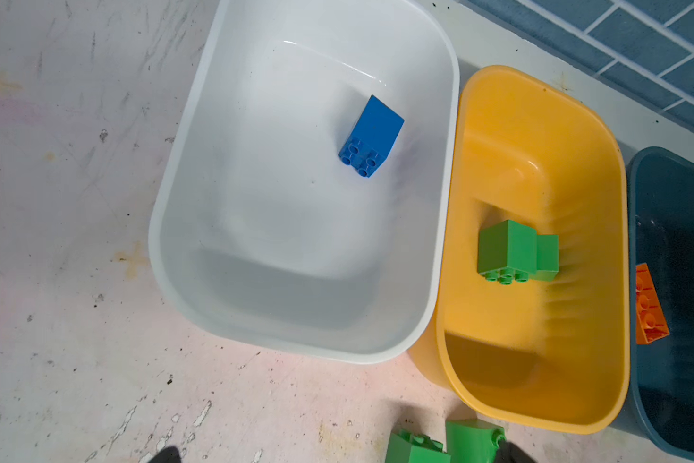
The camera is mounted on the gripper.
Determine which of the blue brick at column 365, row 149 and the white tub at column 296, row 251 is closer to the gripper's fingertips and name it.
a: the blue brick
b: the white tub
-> b
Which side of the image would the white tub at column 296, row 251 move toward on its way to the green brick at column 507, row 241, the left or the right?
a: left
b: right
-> b
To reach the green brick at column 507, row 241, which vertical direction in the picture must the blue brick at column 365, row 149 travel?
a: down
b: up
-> a
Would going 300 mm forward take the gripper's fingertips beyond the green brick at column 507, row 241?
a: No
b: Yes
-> b
